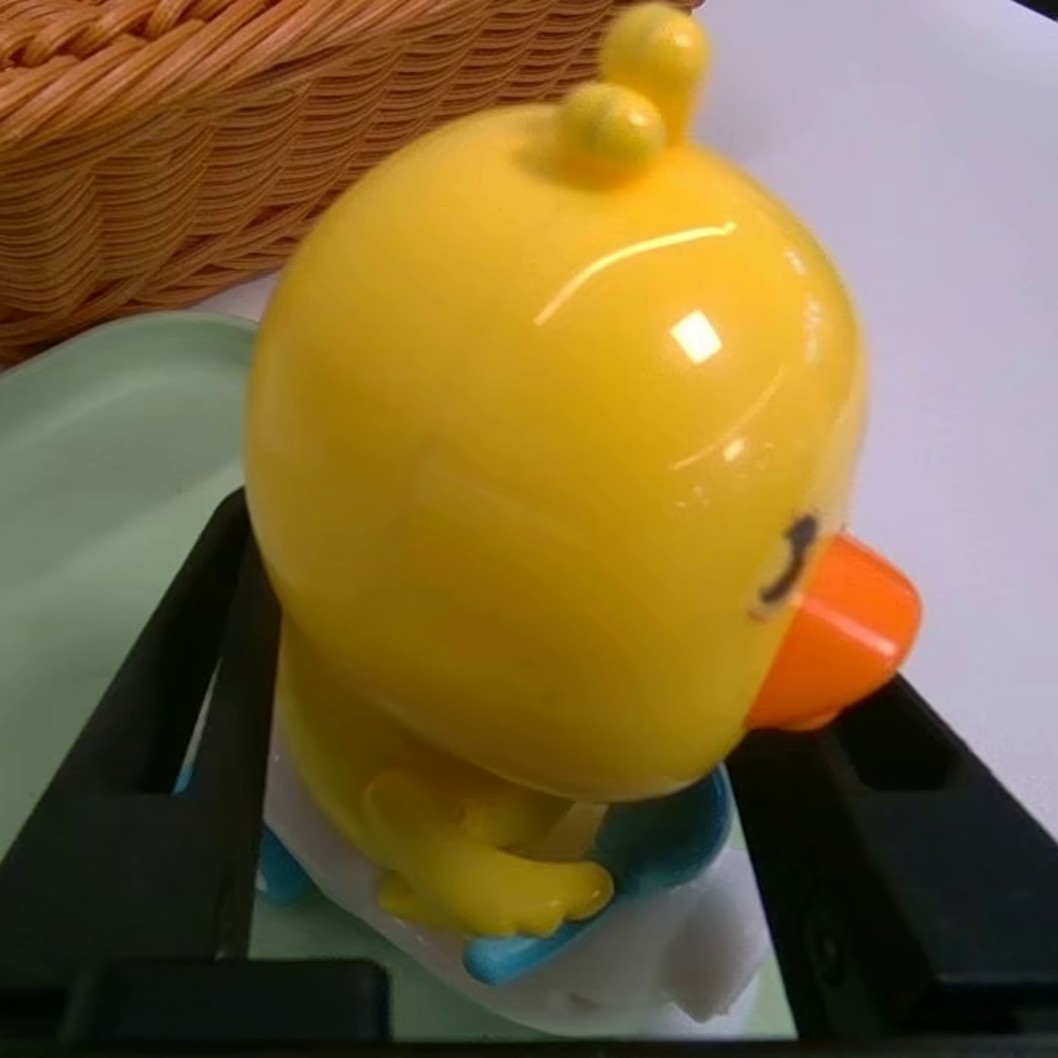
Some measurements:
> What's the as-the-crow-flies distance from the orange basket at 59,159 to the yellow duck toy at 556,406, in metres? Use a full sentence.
Measured in 3D, the distance from the orange basket at 59,159 to the yellow duck toy at 556,406 is 0.103 m.
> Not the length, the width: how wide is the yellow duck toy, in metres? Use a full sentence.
The physical width of the yellow duck toy comes out to 0.070 m.
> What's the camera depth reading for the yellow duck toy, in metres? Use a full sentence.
The distance between the lens and the yellow duck toy is 0.071 m.
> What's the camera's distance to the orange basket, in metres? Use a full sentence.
The distance from the camera to the orange basket is 0.139 m.
